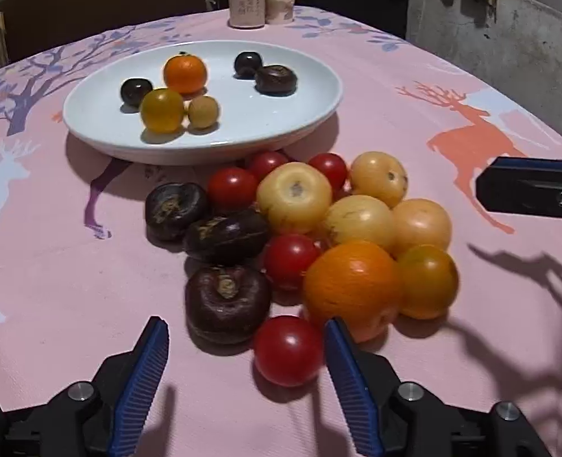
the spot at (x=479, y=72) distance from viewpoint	135.3 centimetres
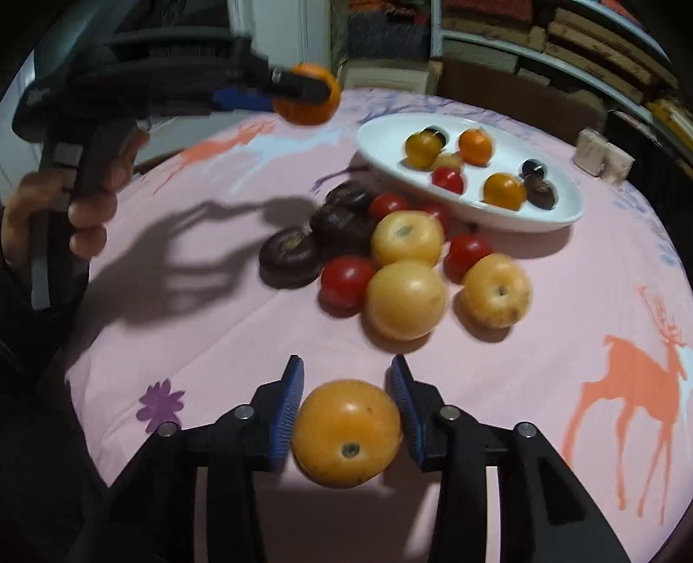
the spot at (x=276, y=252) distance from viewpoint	15.6 centimetres
